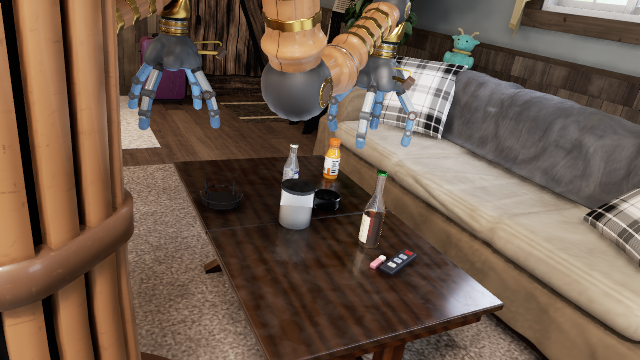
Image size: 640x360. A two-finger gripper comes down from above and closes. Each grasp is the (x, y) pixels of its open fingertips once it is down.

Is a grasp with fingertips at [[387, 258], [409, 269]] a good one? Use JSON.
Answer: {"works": true}

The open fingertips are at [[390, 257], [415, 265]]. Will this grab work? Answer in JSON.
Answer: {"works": true}

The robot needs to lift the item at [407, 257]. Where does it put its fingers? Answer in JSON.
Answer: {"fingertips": [[387, 258], [409, 270]]}

